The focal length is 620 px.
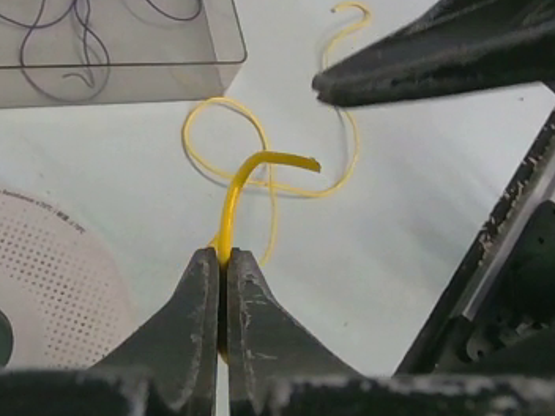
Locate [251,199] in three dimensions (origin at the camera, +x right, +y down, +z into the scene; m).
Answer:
(-0.023, -0.007, 0.519)

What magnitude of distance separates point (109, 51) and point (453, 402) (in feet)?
1.722

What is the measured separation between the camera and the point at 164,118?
515mm

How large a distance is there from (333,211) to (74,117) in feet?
0.764

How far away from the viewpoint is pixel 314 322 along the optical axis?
0.502 metres

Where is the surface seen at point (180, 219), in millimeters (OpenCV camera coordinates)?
(-78, 9, 488)

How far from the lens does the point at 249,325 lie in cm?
9.8

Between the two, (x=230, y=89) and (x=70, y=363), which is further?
(x=230, y=89)

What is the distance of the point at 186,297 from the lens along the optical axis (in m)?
0.111

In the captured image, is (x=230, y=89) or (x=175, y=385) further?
(x=230, y=89)

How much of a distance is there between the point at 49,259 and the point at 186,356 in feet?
1.050

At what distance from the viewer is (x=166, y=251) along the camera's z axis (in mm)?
475

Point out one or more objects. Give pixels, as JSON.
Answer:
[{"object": "yellow cable", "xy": [229, 202]}]

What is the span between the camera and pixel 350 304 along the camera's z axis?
519 millimetres

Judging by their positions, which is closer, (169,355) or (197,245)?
(169,355)

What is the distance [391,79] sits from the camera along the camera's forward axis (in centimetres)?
11.6

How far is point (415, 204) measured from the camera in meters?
0.581

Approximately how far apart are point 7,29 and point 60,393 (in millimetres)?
525
